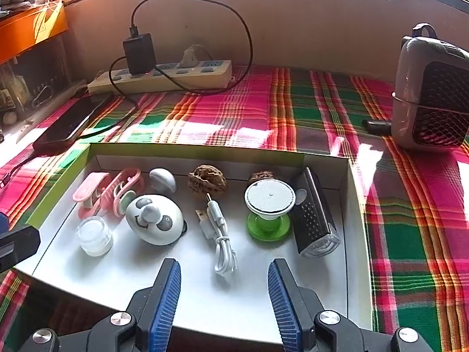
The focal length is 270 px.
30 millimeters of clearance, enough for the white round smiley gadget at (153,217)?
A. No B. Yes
A.
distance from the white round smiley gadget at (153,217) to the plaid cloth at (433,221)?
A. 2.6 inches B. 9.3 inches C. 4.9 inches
B.
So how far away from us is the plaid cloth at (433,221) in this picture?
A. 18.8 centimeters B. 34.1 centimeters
A.
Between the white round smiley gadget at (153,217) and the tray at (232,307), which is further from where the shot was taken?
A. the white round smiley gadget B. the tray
A.
